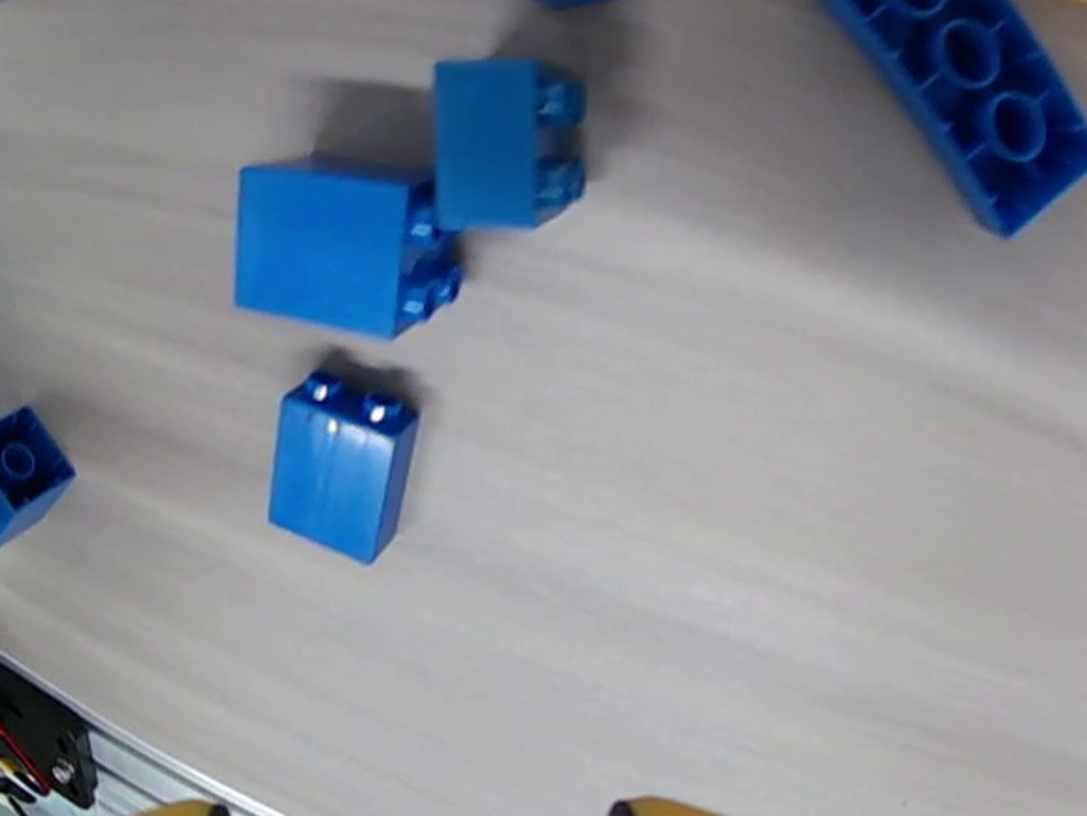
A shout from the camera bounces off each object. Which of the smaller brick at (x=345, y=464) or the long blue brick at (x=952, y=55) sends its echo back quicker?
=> the long blue brick
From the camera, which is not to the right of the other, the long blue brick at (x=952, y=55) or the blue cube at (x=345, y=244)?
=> the blue cube
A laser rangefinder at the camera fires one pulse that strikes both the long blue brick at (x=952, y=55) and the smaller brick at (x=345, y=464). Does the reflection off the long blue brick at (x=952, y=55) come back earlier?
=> yes
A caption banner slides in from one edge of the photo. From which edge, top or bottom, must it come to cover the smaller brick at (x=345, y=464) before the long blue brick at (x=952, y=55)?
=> bottom
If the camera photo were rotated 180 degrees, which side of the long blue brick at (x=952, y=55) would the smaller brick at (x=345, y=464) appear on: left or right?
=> right
